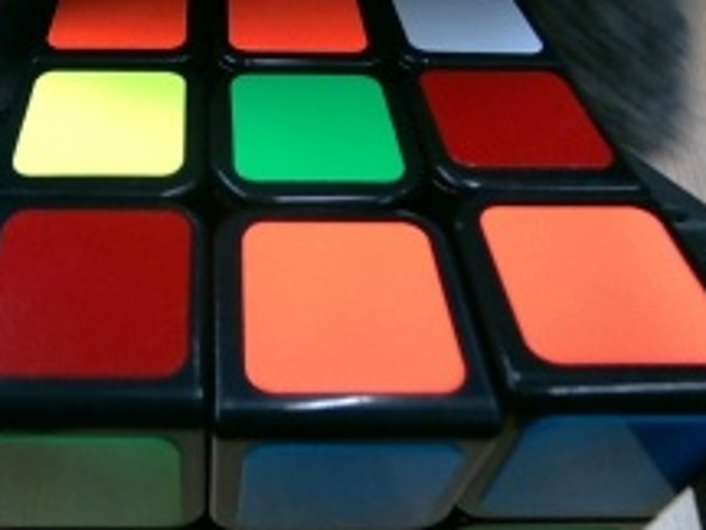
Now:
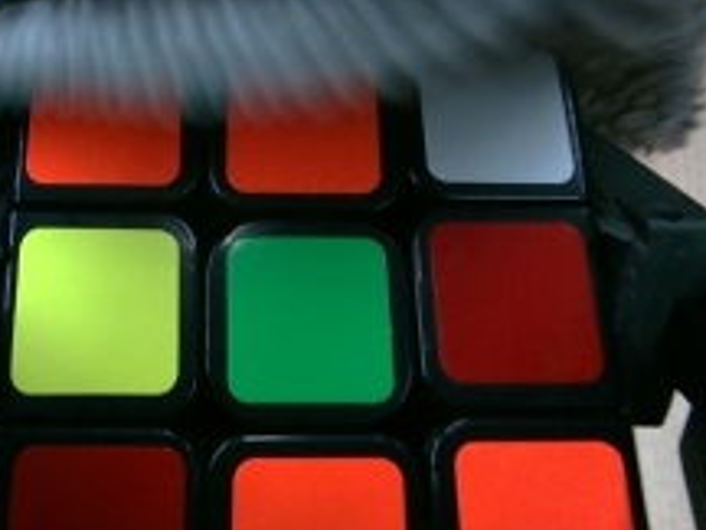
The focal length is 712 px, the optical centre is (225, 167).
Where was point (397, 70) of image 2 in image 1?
moved
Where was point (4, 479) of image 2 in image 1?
moved
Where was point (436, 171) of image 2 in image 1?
moved
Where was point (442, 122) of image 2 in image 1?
moved
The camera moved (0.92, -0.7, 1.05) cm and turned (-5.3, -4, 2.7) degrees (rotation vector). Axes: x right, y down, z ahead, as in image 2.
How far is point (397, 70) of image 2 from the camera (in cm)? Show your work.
Match in image 1: it moved, so can't triangulate
Depth ≈ 8.2 cm
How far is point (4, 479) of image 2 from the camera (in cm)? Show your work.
Match in image 1: it moved, so can't triangulate
Depth ≈ 7.1 cm
